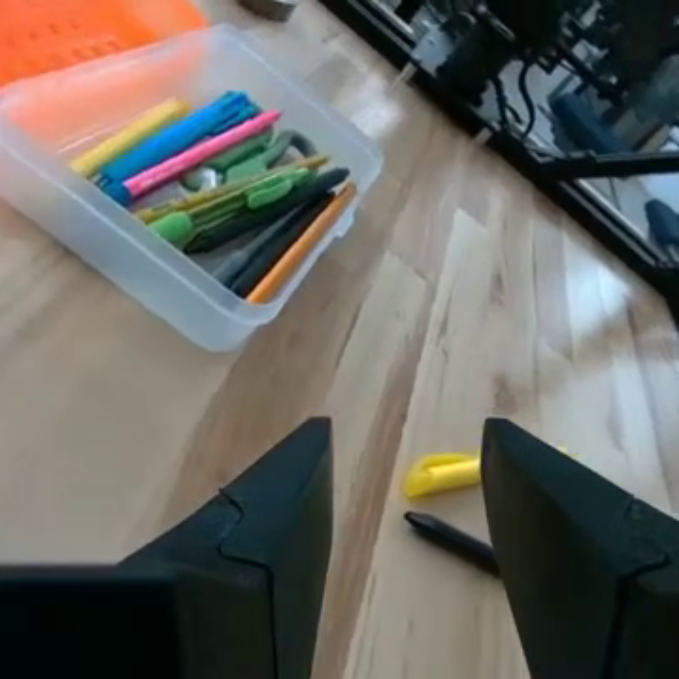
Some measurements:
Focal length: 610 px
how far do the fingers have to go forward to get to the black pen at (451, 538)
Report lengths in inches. 5 inches
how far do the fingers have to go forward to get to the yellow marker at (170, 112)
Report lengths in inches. 10 inches
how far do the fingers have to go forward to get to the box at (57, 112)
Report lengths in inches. 8 inches
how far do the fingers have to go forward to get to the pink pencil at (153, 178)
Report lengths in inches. 8 inches
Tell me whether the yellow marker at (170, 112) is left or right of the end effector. left
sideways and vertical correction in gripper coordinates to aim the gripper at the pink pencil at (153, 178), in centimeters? 11 centimeters to the left, 3 centimeters up
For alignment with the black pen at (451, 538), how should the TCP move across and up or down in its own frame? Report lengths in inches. 1 inch to the right, 5 inches down
